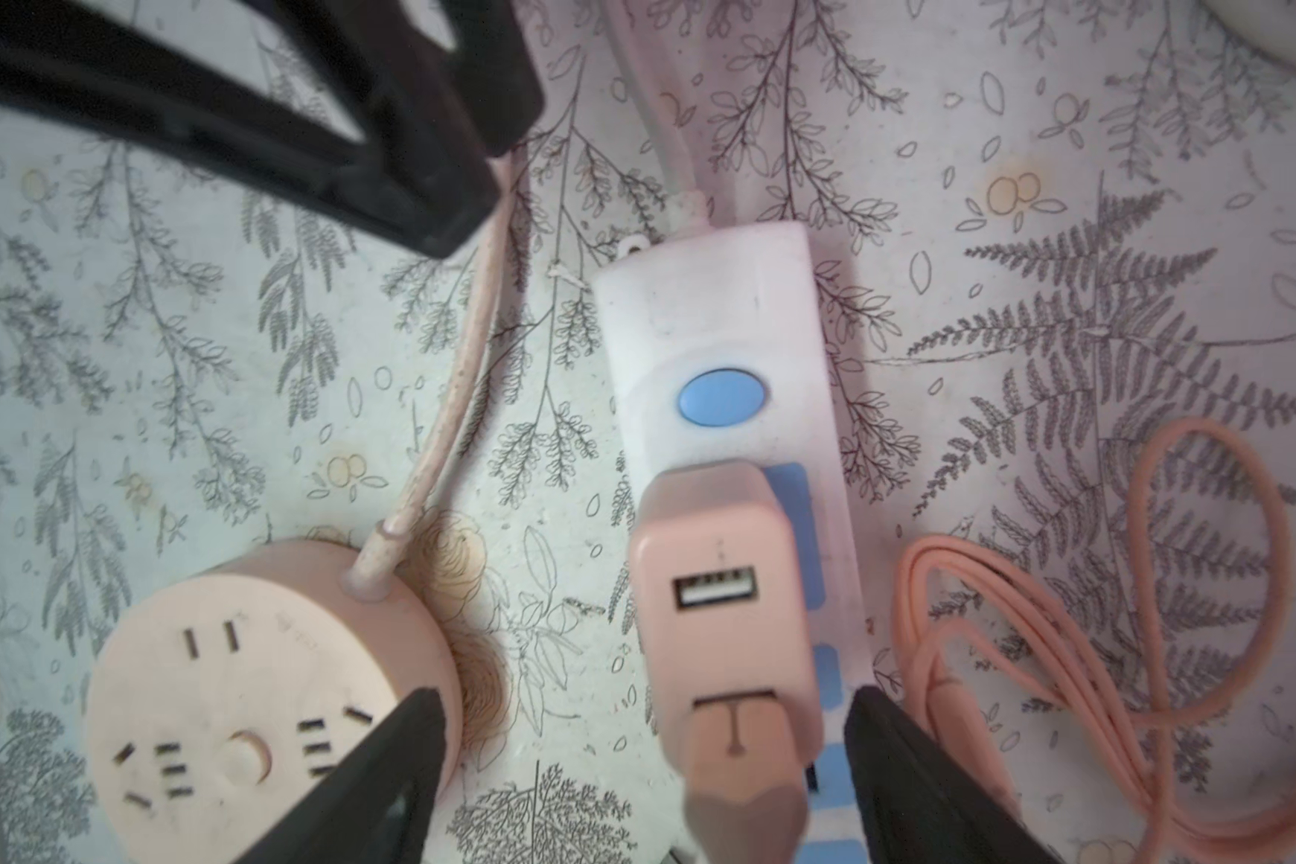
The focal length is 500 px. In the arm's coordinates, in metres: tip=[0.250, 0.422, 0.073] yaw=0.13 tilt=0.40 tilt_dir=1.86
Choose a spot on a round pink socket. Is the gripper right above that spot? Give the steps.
Round pink socket: pixel (263, 696)
Spot straight below the gripper: (652, 595)
Error right in the picture ≈ -0.105 m
Error up in the picture ≈ -0.019 m
Picture right, in the arm's axes = (cos(yaw), sin(yaw)) = (cos(0.13), sin(0.13)) = (0.992, 0.130)
Picture up, in the arm's axes = (-sin(yaw), cos(yaw)) = (-0.130, 0.992)
Move = error right × picture right + error up × picture up = -0.105 × (0.992, 0.130) + (-0.019) × (-0.130, 0.992) = (-0.102, -0.032) m
Goal = tip + move = (0.250, 0.422) + (-0.102, -0.032) = (0.148, 0.390) m
Length of the move = √((-0.102)² + (-0.032)²) = 0.107 m
Lined up (within 0.02 m)? 0.107 ≥ 0.02, so no
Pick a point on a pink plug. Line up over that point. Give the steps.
Pink plug: pixel (718, 556)
Spot straight below the gripper: (652, 595)
Error right in the picture ≈ 0.013 m
Error up in the picture ≈ 0.035 m
Picture right, in the arm's axes = (cos(yaw), sin(yaw)) = (cos(0.13), sin(0.13)) = (0.992, 0.130)
Picture up, in the arm's axes = (-sin(yaw), cos(yaw)) = (-0.130, 0.992)
Move = error right × picture right + error up × picture up = 0.013 × (0.992, 0.130) + 0.035 × (-0.130, 0.992) = (0.008, 0.036) m
Goal = tip + move = (0.250, 0.422) + (0.008, 0.036) = (0.258, 0.458) m
Length of the move = √(0.008² + 0.036²) = 0.037 m
Lined up to begin with (within 0.02 m)? 0.037 ≥ 0.02, so no
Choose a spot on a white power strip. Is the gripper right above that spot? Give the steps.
White power strip: pixel (703, 309)
Spot straight below the gripper: (652, 595)
Error right in the picture ≈ 0.013 m
Error up in the picture ≈ 0.076 m
Picture right, in the arm's axes = (cos(yaw), sin(yaw)) = (cos(0.13), sin(0.13)) = (0.992, 0.130)
Picture up, in the arm's axes = (-sin(yaw), cos(yaw)) = (-0.130, 0.992)
Move = error right × picture right + error up × picture up = 0.013 × (0.992, 0.130) + 0.076 × (-0.130, 0.992) = (0.003, 0.077) m
Goal = tip + move = (0.250, 0.422) + (0.003, 0.077) = (0.253, 0.499) m
Length of the move = √(0.003² + 0.077²) = 0.077 m
Lined up (within 0.02 m)? 0.077 ≥ 0.02, so no
